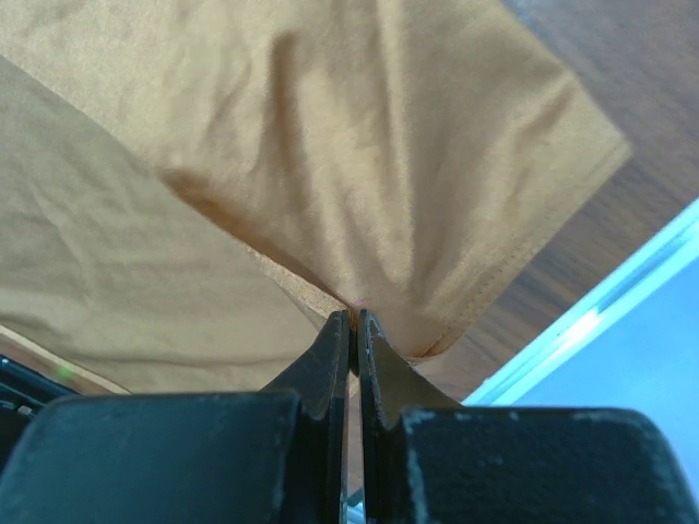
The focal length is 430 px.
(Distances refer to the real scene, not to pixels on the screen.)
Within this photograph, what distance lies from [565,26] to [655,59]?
3.7 cm

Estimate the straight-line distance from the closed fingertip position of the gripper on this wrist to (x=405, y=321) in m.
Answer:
0.08

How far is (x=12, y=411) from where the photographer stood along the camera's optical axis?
0.29 metres

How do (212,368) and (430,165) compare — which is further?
(212,368)

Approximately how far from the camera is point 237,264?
237mm

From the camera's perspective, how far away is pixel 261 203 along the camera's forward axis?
8.26 inches

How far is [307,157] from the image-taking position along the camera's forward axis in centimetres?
19.9

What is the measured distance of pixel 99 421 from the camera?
0.03 m

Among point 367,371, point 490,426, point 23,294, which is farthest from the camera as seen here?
point 23,294

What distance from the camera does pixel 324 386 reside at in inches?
3.23

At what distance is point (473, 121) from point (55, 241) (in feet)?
0.78

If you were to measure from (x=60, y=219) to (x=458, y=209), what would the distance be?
0.21 m

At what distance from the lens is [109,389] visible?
303 mm

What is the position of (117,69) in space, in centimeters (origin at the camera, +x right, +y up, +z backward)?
(-11.0, 9.1, -19.3)

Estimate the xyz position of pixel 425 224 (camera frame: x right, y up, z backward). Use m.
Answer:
(0.032, 0.021, -0.203)

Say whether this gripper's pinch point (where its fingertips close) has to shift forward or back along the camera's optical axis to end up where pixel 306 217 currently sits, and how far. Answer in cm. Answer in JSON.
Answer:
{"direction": "forward", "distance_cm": 6.0}

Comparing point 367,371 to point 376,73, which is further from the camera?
point 376,73

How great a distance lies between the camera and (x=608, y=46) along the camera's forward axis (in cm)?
16.3

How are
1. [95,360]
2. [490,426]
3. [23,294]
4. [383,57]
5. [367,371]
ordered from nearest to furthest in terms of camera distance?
[490,426]
[367,371]
[383,57]
[23,294]
[95,360]

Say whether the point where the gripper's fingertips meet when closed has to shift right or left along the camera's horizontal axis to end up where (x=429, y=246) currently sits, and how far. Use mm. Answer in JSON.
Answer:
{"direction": "right", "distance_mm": 36}

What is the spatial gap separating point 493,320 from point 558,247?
5.2 cm

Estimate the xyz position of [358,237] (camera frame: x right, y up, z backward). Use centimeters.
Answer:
(0.0, 1.5, -20.8)

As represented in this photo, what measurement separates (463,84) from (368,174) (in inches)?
2.16

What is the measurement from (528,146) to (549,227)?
0.04 m

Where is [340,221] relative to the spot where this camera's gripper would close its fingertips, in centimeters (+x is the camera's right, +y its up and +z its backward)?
(-0.7, 4.1, -5.7)

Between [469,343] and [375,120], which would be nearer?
[375,120]

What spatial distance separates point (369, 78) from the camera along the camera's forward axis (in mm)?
180
